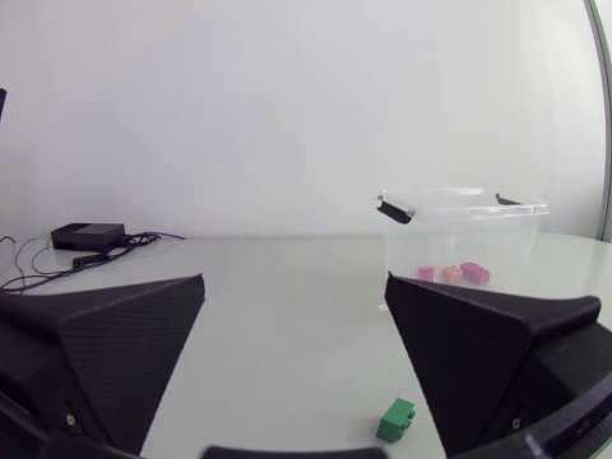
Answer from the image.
Operator: Given point x=145, y=59 and point x=78, y=196, return the one closer to the camera.
Robot: point x=145, y=59
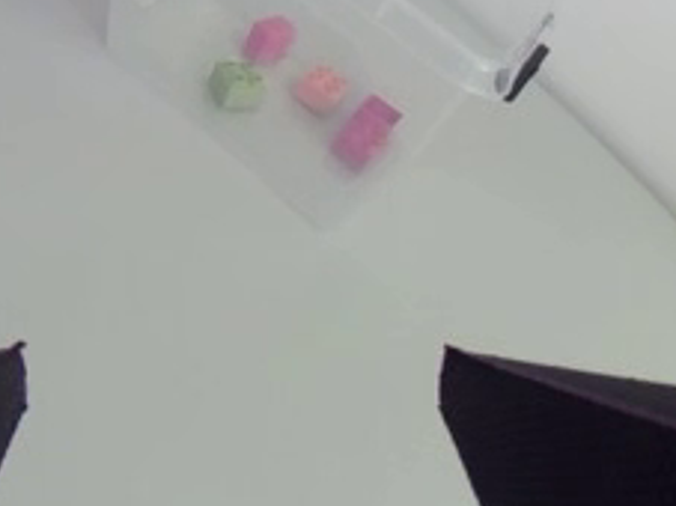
Operator: Given point x=576, y=495 and point x=61, y=343, return the one closer to the camera.
Robot: point x=576, y=495
